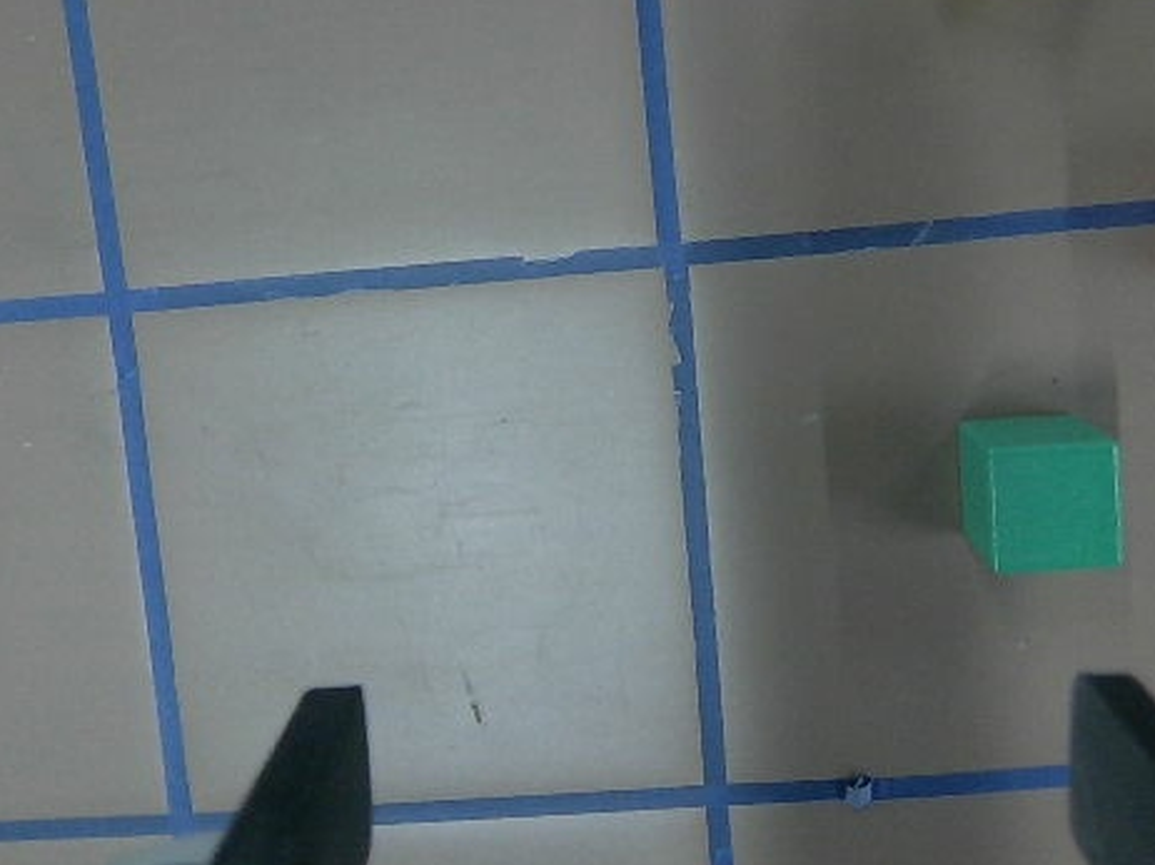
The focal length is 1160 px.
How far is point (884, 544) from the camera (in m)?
0.49
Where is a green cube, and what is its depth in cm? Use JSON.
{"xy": [1043, 487], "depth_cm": 43.5}
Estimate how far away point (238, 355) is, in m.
0.50
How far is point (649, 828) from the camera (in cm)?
51.0
